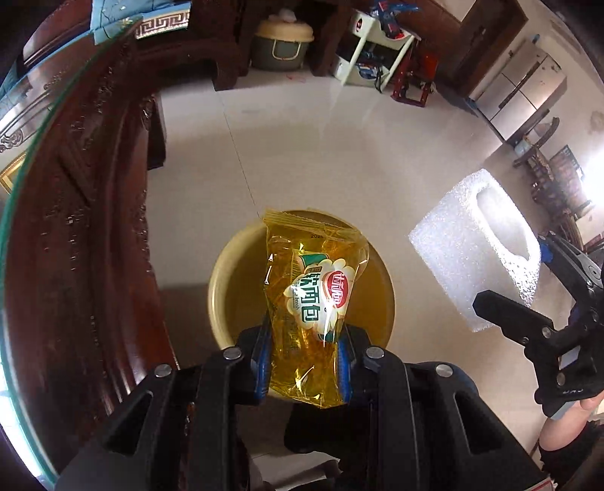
distance from camera to the round yellow bin @ (227,287) in cm? Roughly is fine.
=> 34 cm
What's the straight distance from the foam block @ (476,249) over to the round yellow bin @ (227,287) in cm? Roughly is fine.
=> 32 cm
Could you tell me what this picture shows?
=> A black gripper holds a shiny yellow packet over a round container on a tiled floor, while another gripper at the right holds a white foam piece beside dark carved wooden furniture.
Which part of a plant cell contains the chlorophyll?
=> The chloroplasts
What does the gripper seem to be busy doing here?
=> Dropping a wrapper into a bin
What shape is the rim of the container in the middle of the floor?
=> Round
From where this photo was taken, how far away is point (435,150) in cm? Roughly is fine.
=> 112 cm
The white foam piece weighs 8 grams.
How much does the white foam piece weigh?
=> The white foam piece weighs 8 grams.
